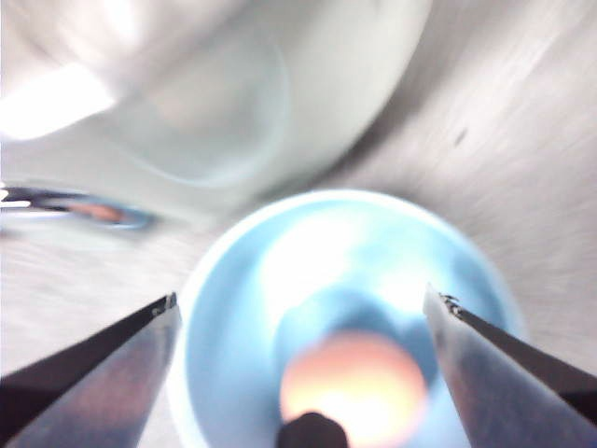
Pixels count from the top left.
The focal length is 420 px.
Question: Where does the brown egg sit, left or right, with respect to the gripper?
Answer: right

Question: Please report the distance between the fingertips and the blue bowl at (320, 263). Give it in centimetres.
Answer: 5.0 cm

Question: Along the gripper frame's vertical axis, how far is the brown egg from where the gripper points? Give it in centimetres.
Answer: down 3.3 cm

